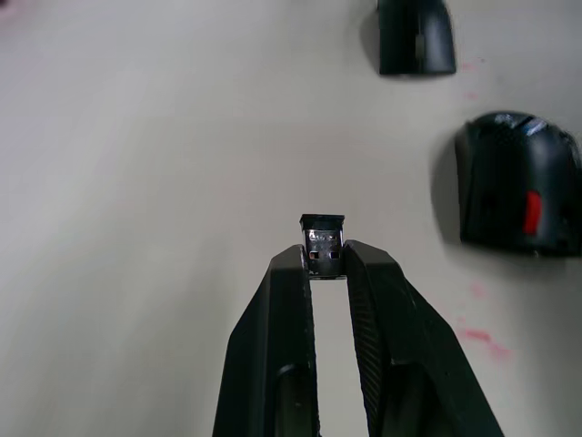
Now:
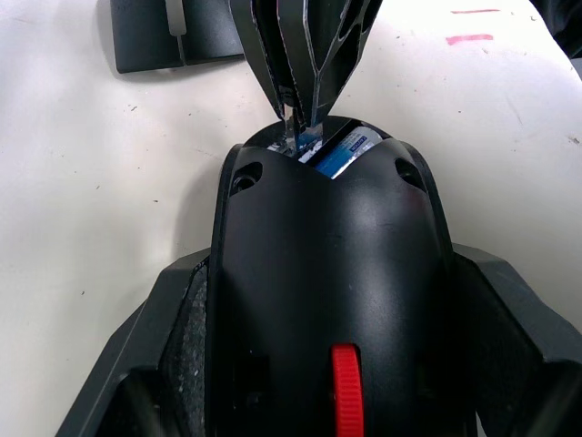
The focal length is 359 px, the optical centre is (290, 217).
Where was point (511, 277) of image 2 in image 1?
on the gripper
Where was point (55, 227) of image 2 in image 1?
[370, 126]
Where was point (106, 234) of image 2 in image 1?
[395, 132]
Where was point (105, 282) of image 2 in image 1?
[397, 150]
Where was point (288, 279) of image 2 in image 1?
[498, 149]
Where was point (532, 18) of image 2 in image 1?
out of view
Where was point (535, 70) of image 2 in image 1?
out of view
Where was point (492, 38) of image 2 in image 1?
out of view
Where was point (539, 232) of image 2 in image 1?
out of view
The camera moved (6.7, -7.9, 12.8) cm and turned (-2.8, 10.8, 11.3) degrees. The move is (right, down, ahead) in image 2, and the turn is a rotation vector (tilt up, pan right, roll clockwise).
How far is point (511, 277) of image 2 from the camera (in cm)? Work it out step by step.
Same point in image 1: it moves with the camera, so can't triangulate
Estimated depth ≈ 6.8 cm
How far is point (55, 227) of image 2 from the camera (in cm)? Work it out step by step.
Same point in image 1: (370, 126)
Lens distortion: small
Corrected for the turn = (370, 126) rotated by (2.8, -10.8, -11.3) degrees = (281, 102)
Parallax in x = 281 - 55 = 226 px
Pixels from centre = 281 - 290 = -9 px
Depth = (focal length · move right - pixels from centre · move ahead) / parallax = (359 · 6.7 - (-9) · 12.8) / 226 = (2405.3 - (-115.2)) / 226 = 2520.5 / 226 = 11.2 cm
